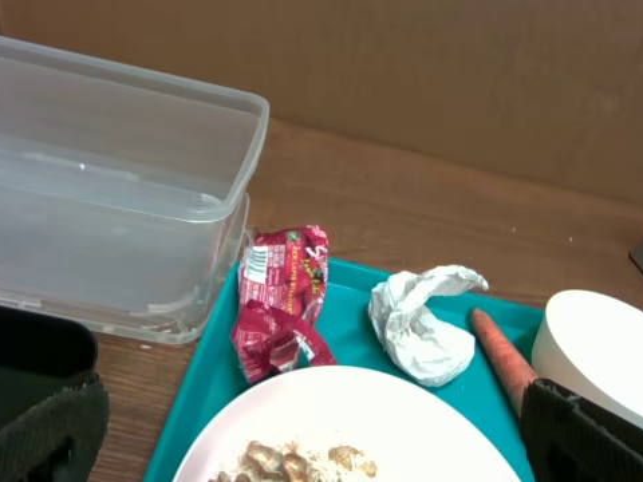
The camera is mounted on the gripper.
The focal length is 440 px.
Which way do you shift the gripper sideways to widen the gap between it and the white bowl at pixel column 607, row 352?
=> left
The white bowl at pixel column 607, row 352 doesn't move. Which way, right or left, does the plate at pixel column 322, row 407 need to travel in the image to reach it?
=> right
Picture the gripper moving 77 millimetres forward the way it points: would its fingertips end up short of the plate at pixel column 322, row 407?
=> yep
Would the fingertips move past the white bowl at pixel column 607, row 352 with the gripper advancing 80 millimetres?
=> nope
